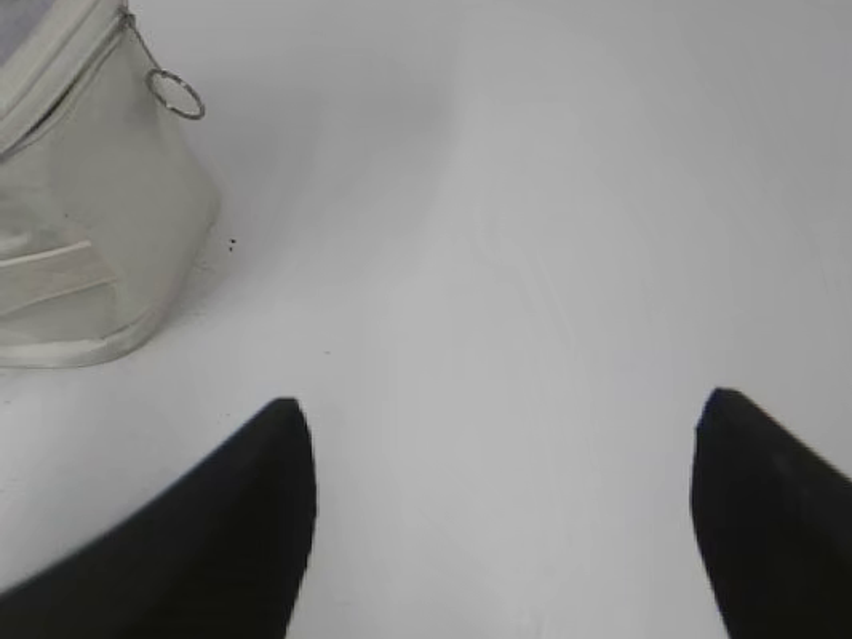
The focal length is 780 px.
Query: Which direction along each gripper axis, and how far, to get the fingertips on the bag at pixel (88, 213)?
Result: left 17.3 centimetres, then down 3.3 centimetres, then forward 22.4 centimetres
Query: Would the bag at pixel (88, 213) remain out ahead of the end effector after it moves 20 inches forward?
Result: no
